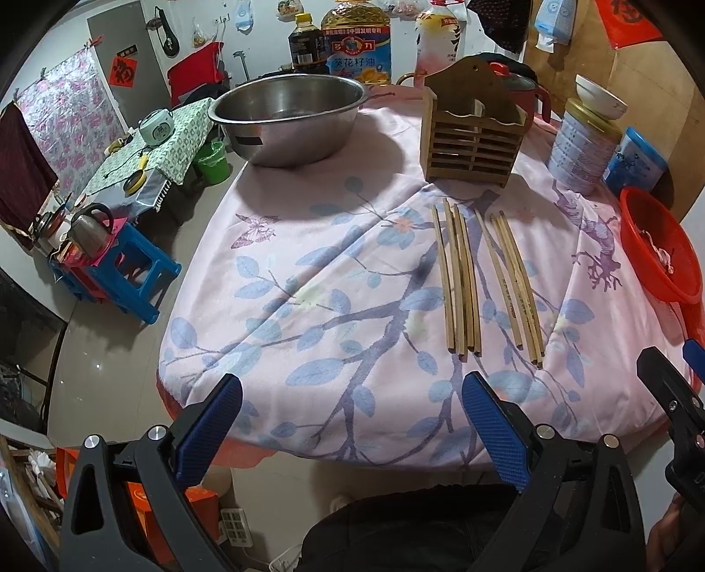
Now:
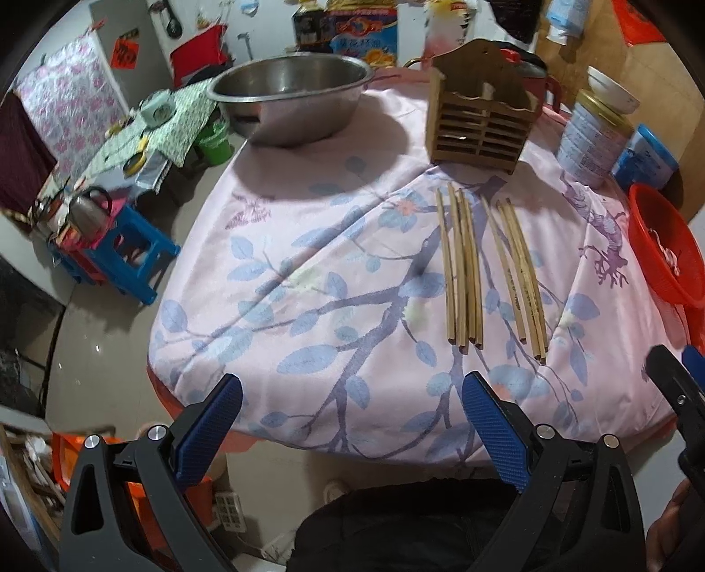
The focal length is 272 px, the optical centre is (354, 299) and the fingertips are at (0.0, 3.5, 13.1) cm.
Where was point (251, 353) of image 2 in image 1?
[260, 367]
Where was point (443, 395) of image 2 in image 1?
[445, 401]
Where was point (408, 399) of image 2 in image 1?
[411, 405]
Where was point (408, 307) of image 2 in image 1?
[409, 320]
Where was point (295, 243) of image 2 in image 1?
[299, 262]
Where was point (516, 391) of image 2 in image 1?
[514, 395]
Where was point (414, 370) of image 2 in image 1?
[416, 378]
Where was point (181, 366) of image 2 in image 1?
[192, 381]
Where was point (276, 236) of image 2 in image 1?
[280, 255]
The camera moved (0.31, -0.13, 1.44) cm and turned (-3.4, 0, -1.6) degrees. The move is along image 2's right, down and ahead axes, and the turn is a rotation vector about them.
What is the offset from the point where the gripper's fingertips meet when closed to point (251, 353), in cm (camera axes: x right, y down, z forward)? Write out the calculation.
In image 1: (260, 367)
Lens distortion: small
With the camera's turn undone = (260, 367) rotated by (3.4, 0, 1.6) degrees = (260, 347)
Shift in x = 260 - 251 = 9 px, too small to triangulate
Depth: about 23.4 cm
Right of the camera: about -9.5 cm
Down from the camera: about 4.9 cm
Offset = (right, down, depth) - fingertips = (-9.5, 4.9, 23.4) - (0.0, 3.5, 13.1) = (-9.5, 1.4, 10.3) cm
Would the fingertips close on that exact spot? no
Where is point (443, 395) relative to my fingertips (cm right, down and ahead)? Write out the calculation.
In image 1: (445, 401)
Lens distortion: too large to triangulate
Depth: about 21.1 cm
Right of the camera: about 7.6 cm
Down from the camera: about 8.2 cm
Offset = (right, down, depth) - fingertips = (7.6, 8.2, 21.1) - (0.0, 3.5, 13.1) = (7.6, 4.7, 8.0) cm
Would the fingertips close on that exact spot? no
